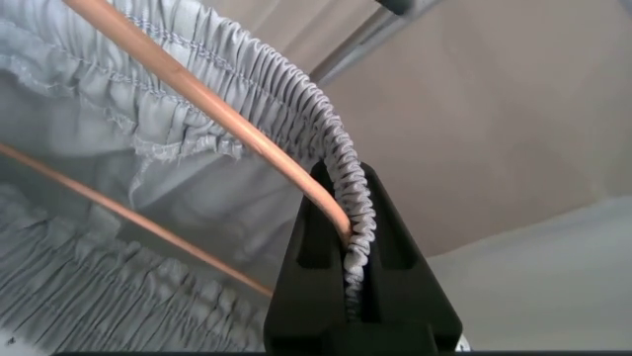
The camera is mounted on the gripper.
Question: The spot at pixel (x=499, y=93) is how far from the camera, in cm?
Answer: About 95.8 cm.

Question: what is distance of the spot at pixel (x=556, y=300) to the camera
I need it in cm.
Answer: 91.2 cm from the camera.

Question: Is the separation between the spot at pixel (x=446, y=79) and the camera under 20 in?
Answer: no

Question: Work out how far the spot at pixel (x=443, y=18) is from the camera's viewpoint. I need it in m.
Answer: 1.048 m.

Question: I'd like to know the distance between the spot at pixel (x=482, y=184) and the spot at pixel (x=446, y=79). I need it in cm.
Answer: Around 35.8 cm.

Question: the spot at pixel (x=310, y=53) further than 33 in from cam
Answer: yes

